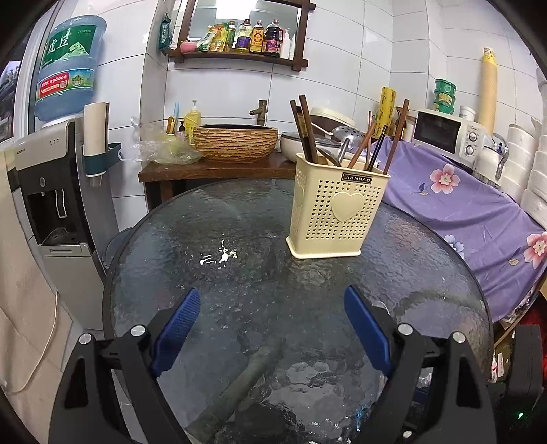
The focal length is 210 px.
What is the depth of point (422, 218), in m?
0.710
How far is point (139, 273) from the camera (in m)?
0.264
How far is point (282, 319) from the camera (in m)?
0.238
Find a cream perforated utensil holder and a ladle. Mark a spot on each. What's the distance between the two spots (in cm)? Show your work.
Cream perforated utensil holder: pixel (337, 212), depth ≈ 30.3 cm
Ladle: pixel (344, 137), depth ≈ 32.0 cm
Gap across the image ≈ 13.5 cm
Depth gap = 32.0 − 30.3 = 1.7 cm
Total distance = √(gap across the image² + depth gap²) = √(13.5² + 1.7²) = 13.6 cm
